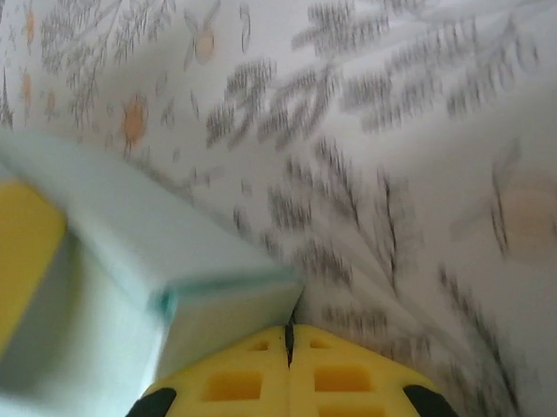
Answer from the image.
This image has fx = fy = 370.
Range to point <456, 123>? 69 millimetres
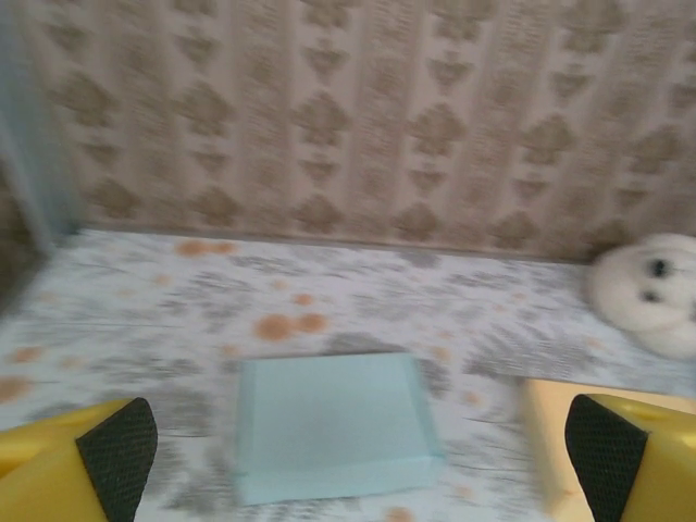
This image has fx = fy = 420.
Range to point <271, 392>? 348 millimetres
